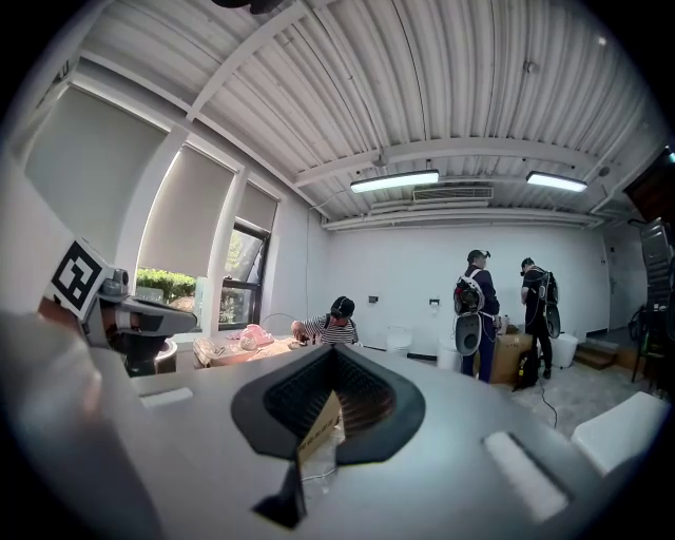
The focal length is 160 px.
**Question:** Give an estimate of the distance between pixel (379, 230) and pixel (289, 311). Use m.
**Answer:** 2.428 m

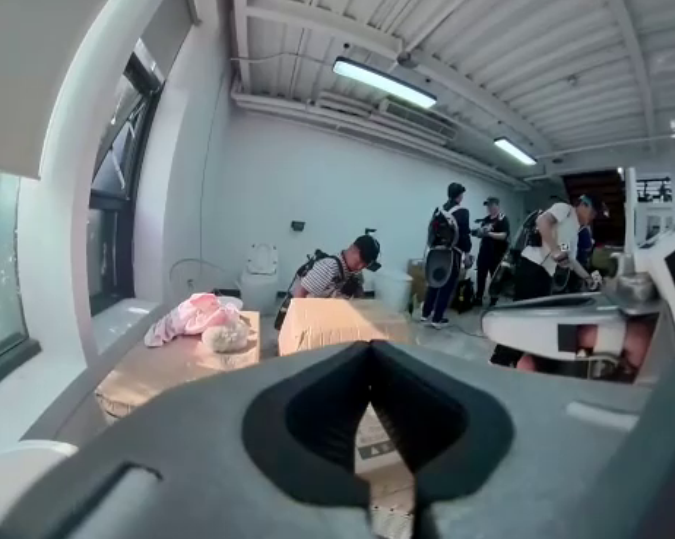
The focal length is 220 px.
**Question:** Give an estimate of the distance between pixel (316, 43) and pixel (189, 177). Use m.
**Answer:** 1.809 m

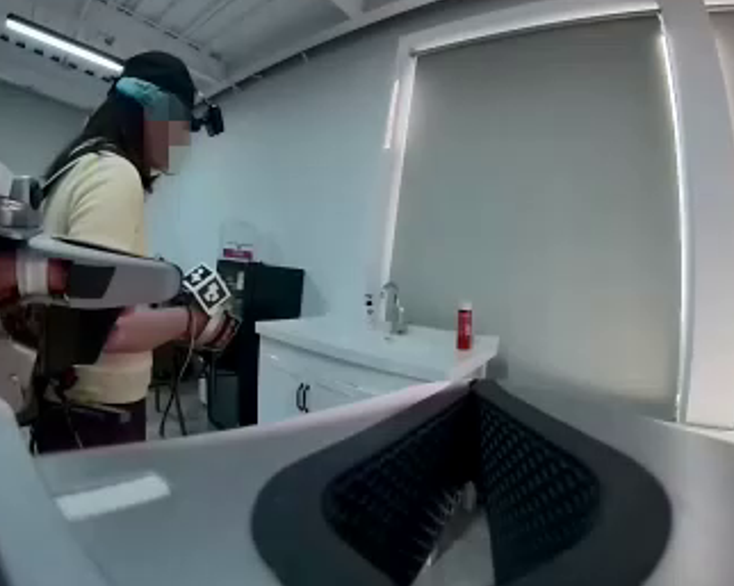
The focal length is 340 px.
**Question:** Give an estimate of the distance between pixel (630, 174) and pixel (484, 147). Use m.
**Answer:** 0.773 m

